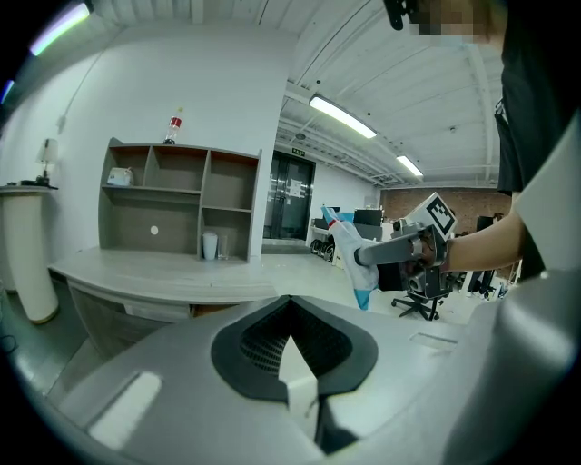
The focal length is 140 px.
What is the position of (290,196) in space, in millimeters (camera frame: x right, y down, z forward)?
(-20, -917, 3740)

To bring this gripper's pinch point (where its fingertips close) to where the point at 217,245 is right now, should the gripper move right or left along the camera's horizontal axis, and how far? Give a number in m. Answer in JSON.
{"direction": "left", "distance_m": 0.405}

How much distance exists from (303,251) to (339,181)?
2.520 m

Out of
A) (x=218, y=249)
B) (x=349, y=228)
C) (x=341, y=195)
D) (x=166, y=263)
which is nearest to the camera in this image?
(x=349, y=228)

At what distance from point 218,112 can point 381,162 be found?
14.028 feet

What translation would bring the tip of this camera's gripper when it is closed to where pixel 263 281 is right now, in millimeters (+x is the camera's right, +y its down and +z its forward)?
(-118, 161, 426)

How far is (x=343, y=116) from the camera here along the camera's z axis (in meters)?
1.534

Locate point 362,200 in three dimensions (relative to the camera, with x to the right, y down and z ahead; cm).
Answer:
(260.3, -106.7, 459.5)

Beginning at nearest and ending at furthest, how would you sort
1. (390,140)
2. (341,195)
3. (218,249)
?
(218,249) → (390,140) → (341,195)

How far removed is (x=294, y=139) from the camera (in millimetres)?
3028

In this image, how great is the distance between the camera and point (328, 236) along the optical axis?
387.9 centimetres

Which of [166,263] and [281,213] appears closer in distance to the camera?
[166,263]

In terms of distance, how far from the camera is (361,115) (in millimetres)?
1886

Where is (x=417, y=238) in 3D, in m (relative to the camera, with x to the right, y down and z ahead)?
(0.175, 0.012, 0.151)

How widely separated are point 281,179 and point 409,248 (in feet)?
12.162

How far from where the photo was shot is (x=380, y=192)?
4964 mm

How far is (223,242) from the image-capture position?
69.0 centimetres

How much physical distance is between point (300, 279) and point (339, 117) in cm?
249.9

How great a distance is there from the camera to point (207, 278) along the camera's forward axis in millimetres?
472

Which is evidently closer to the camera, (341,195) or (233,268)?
(233,268)

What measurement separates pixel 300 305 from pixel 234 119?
0.988 meters

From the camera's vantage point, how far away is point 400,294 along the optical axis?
1.769 meters

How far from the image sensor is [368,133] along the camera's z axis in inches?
69.27

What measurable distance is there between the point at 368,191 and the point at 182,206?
5.489 meters

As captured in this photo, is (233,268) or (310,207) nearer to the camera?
(233,268)

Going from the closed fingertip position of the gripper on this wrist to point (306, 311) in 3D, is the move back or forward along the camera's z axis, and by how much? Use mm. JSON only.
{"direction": "back", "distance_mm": 27}

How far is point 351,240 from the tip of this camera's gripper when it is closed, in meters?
0.112
